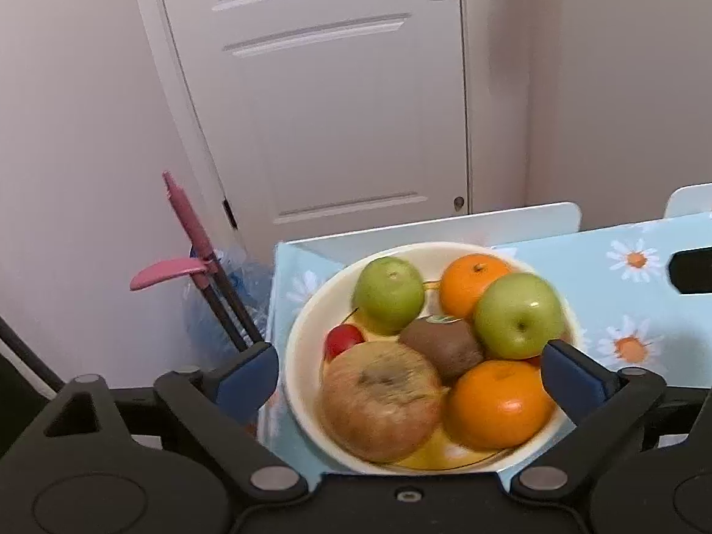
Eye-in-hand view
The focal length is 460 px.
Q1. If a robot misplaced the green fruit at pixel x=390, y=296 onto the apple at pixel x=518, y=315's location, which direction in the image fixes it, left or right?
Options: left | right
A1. left

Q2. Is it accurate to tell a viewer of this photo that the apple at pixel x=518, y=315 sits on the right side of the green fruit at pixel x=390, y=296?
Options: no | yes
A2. yes

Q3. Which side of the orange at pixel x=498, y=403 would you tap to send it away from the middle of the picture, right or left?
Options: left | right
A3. left

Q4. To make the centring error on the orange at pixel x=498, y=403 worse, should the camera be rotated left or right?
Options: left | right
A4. left

